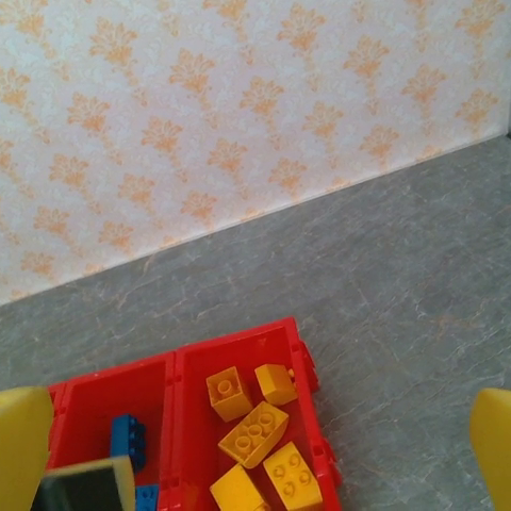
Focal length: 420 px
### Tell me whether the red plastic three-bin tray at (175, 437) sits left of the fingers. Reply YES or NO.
YES

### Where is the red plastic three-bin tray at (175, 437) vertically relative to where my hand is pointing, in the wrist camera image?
22 centimetres down

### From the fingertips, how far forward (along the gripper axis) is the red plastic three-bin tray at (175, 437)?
17 centimetres

